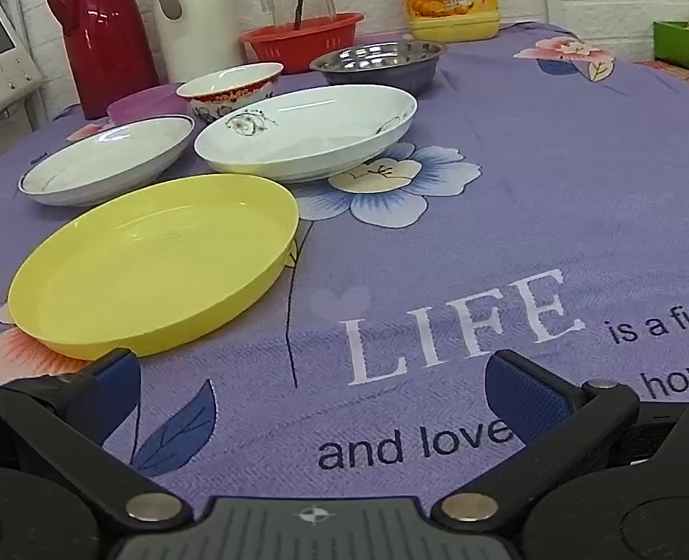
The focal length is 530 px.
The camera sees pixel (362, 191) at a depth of 14.1 inches.
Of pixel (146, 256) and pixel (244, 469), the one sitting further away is pixel (146, 256).
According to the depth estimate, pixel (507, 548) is 2.1 inches from the camera.
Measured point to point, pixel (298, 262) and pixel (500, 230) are 4.4 inches apart.
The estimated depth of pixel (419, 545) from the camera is 2.1 inches.
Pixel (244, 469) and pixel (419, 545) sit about 5.6 inches from each other.
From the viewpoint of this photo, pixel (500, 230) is 11.2 inches away.
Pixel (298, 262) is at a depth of 11.6 inches.
